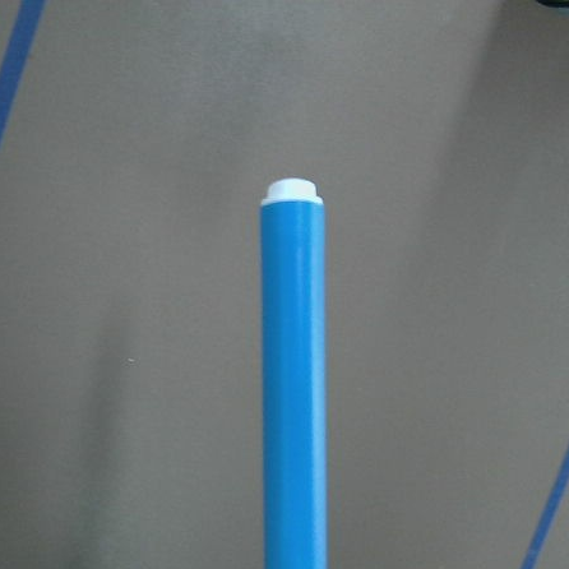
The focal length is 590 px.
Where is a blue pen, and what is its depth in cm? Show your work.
Pixel: (291, 216)
Edge pixels: (263, 395), (325, 395)
Size in the image = 325 − 263 = 62 px
True size ≈ 1.4 cm
Distance from the camera = focal length × true size / size in the image = 590 × 1.4 / 62 = 13.3 cm
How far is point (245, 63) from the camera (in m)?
0.30
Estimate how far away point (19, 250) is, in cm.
29.4
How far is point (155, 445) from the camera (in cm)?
32.4
